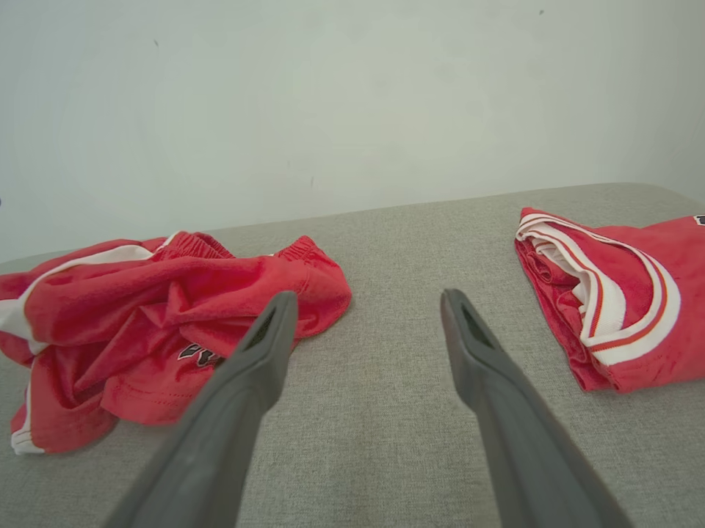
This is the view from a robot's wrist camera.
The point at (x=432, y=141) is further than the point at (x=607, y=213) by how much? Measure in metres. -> 0.256
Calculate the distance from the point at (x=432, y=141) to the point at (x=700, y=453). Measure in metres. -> 0.555
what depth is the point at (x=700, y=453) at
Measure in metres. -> 0.151
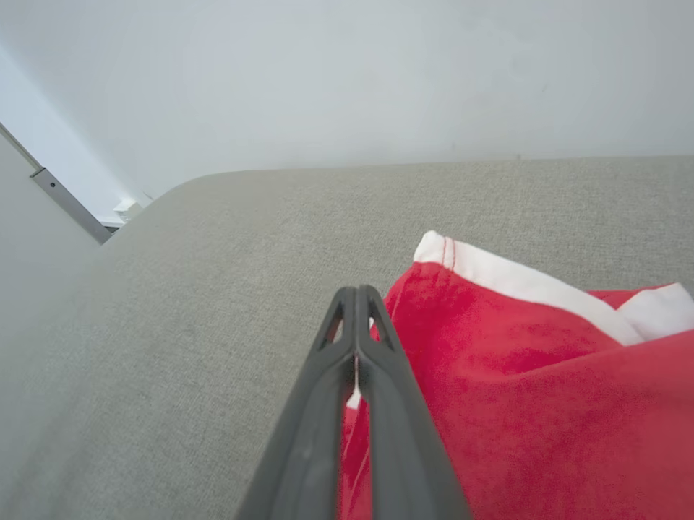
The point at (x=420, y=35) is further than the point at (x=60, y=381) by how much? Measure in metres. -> 0.146
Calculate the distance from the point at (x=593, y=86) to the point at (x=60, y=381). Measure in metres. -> 0.644
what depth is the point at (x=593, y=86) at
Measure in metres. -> 0.410
